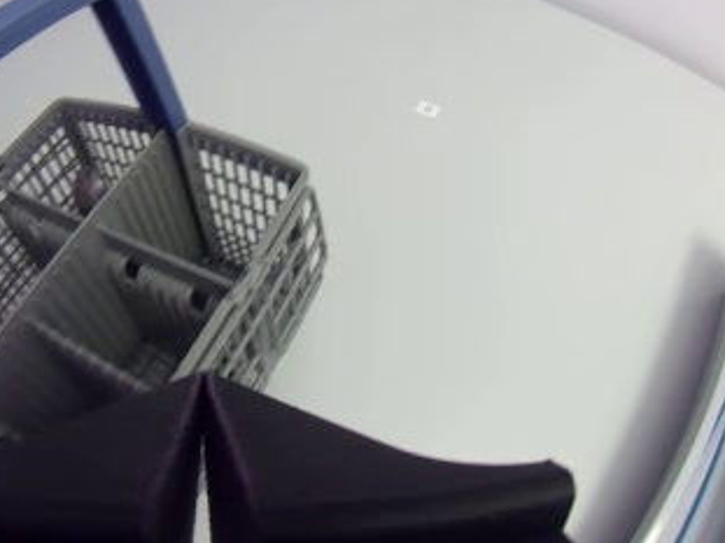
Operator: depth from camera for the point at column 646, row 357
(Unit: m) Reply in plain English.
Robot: From the viewpoint of this photo, the point at column 646, row 357 is 0.309 metres away.
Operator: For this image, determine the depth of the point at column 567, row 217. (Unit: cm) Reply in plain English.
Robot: In camera coordinates, the point at column 567, row 217 has a depth of 36.3 centimetres.
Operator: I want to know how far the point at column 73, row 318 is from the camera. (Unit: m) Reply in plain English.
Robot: Looking through the camera, the point at column 73, row 318 is about 0.205 metres away.
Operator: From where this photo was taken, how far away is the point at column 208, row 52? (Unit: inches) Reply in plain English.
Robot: The point at column 208, row 52 appears at a camera distance of 17.6 inches.
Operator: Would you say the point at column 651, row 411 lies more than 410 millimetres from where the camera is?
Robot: nope
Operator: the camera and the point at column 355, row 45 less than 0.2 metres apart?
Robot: nope
